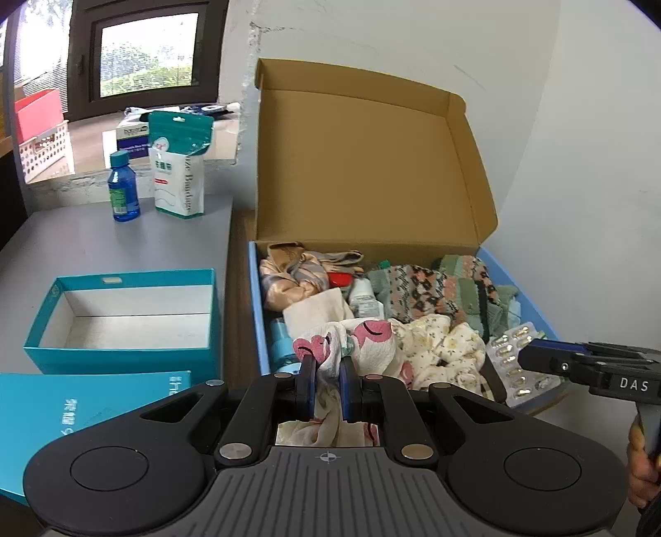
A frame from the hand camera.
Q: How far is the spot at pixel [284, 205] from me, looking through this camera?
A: 0.350 m.
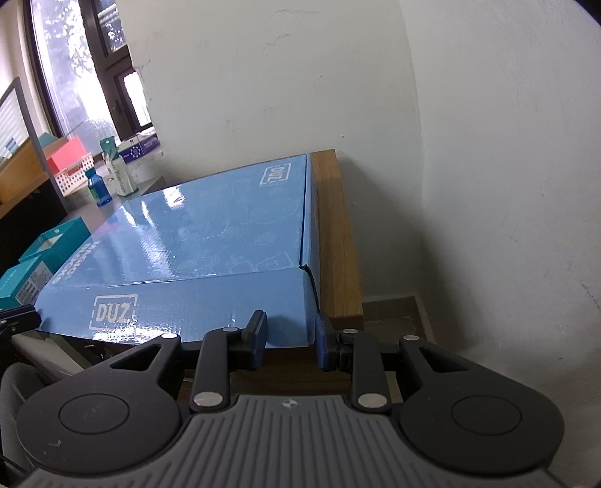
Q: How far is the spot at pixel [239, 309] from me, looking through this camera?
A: 0.173 m.
